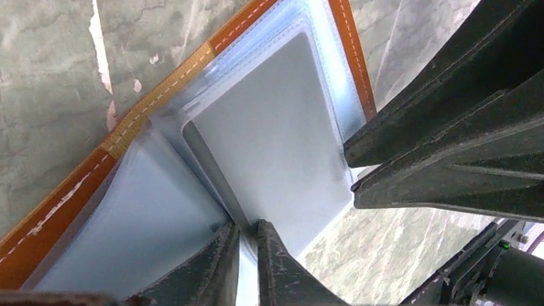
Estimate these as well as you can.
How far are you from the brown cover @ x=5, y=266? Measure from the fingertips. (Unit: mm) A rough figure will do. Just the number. 78
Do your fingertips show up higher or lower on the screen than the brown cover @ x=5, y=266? higher
